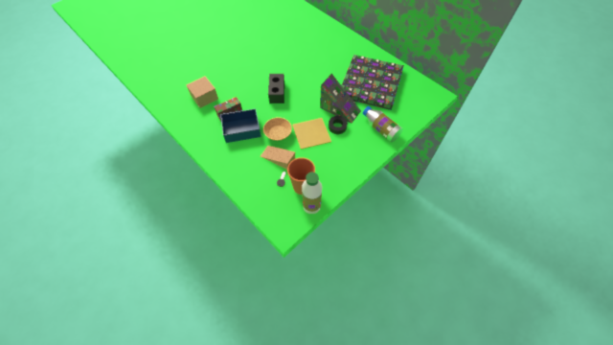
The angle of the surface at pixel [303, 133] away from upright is 90°.
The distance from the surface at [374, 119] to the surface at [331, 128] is 0.130 meters.
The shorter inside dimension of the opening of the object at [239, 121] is 0.078 meters.
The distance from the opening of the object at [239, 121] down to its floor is 0.038 meters.
